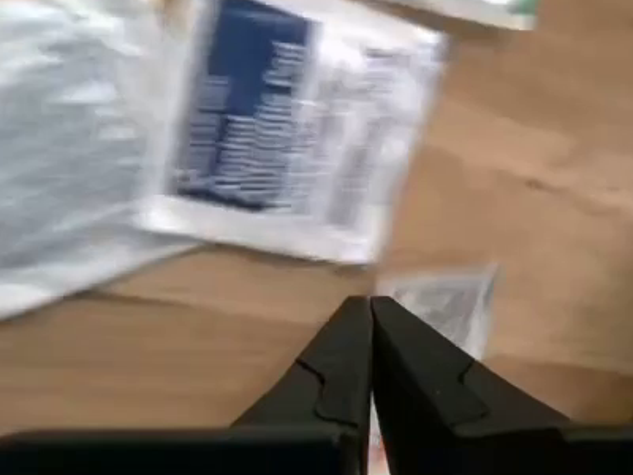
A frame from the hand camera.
Q1. Okay, the surface at 458,144 versus the surface at 136,11: which one's closer to the camera? Answer in a sentence.
A1. In this photo, of the surface at 458,144 and the surface at 136,11, the one closer to the camera is the surface at 136,11.

